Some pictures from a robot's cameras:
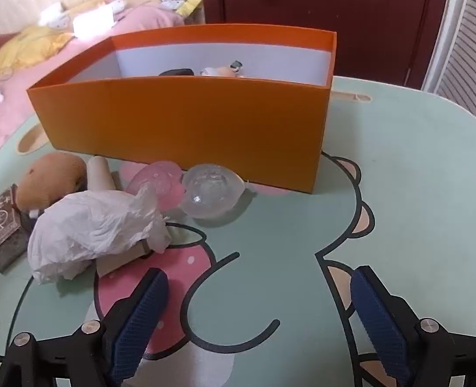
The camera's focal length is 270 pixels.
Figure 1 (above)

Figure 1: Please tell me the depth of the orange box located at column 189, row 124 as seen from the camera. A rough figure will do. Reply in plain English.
Maybe 144 millimeters.
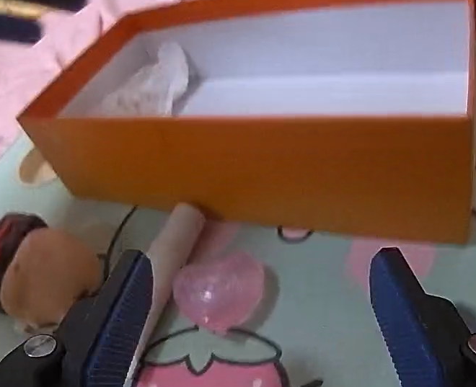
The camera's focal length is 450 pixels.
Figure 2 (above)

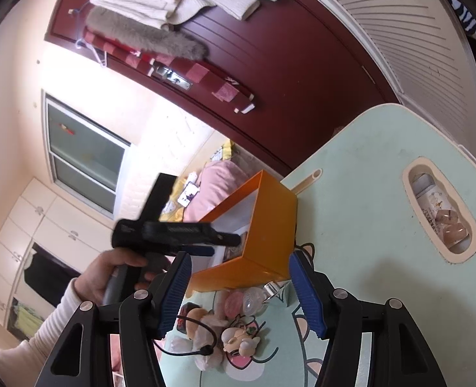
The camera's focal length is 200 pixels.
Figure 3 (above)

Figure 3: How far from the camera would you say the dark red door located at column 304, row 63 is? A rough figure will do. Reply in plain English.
Maybe 679 millimeters.
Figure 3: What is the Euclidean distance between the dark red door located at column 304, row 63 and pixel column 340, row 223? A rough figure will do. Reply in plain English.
Somewhere around 779 millimeters.
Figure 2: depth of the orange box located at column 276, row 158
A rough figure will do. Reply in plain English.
I'd say 167 millimeters.
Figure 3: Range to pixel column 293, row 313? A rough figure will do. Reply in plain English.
Looks like 168 millimeters.
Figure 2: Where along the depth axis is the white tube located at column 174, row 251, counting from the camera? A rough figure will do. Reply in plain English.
Close to 201 millimeters.
